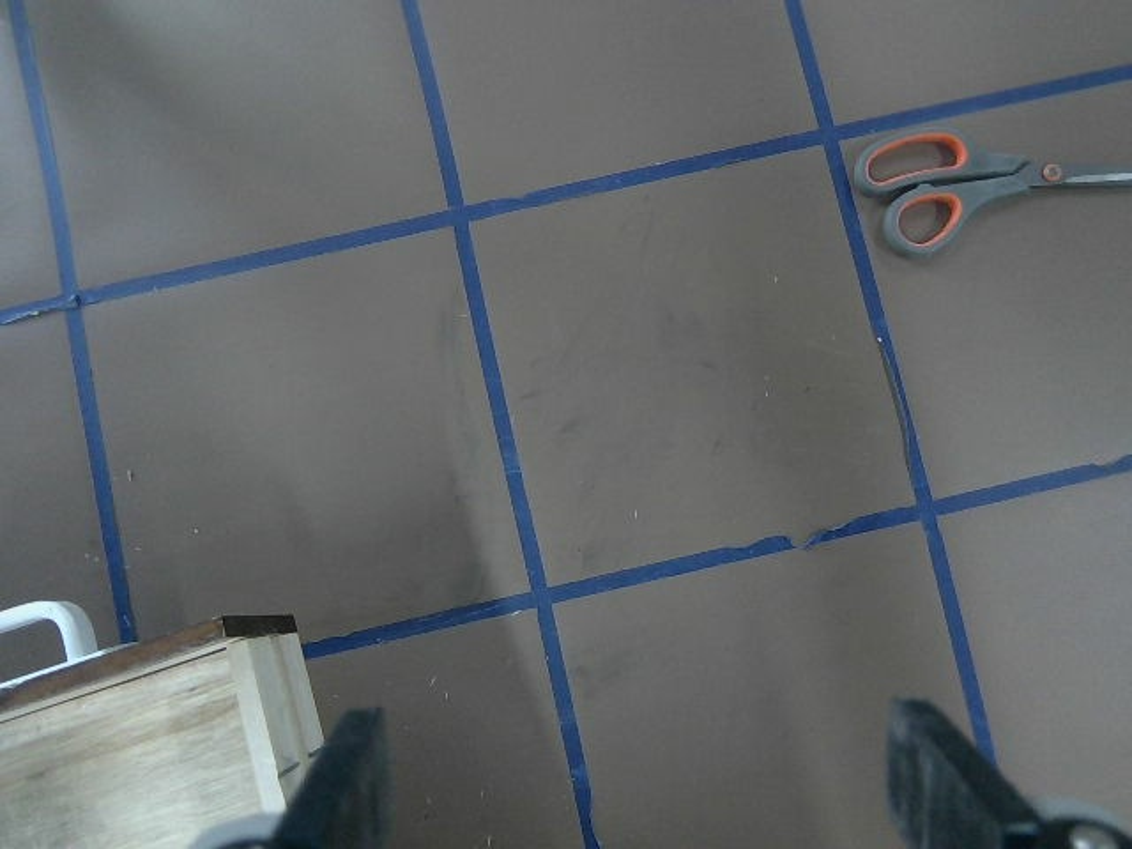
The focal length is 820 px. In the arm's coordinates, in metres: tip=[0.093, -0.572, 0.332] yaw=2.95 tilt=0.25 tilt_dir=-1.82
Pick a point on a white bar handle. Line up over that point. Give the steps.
White bar handle: pixel (68, 618)
Spot straight below the gripper: (589, 602)
Gap right in the image ≈ -0.230 m
Gap up in the image ≈ 0.007 m
Image right, in the arm's axes = (cos(yaw), sin(yaw)) = (cos(2.95), sin(2.95)) = (-0.982, 0.190)
Image up, in the arm's axes = (-sin(yaw), cos(yaw)) = (-0.190, -0.982)
Move = gap right × image right + gap up × image up = -0.230 × (-0.982, 0.190) + 0.007 × (-0.190, -0.982) = (0.225, -0.051) m
Target = tip + move = (0.093, -0.572) + (0.225, -0.051) = (0.318, -0.623) m
Distance to move = √(0.225² + (-0.051)²) = 0.231 m
Lined up before the move (within 0.02 m)? 0.231 ≥ 0.02, so no
